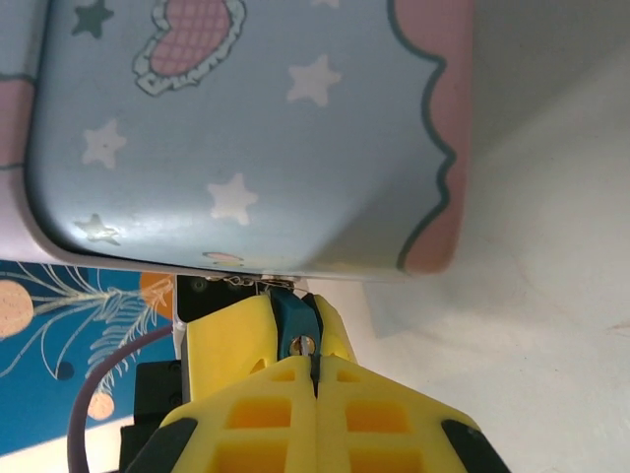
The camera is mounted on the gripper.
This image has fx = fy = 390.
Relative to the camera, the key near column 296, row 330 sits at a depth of 4.2 in.
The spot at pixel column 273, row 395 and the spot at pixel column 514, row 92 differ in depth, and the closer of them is the spot at pixel column 273, row 395.
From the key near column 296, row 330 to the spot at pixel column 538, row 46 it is 4.9 in.
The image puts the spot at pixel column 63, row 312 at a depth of 29.0 in.
